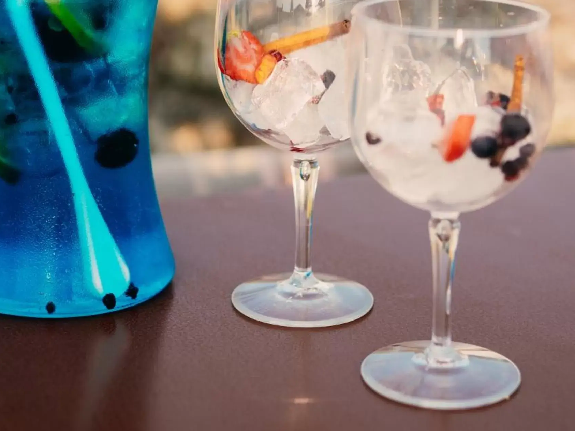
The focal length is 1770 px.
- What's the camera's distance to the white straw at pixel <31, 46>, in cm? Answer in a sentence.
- The camera is separated from the white straw at pixel <31, 46> by 92.6 cm.
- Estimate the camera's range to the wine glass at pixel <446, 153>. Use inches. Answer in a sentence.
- The z-distance from the camera to the wine glass at pixel <446, 153> is 32.3 in.
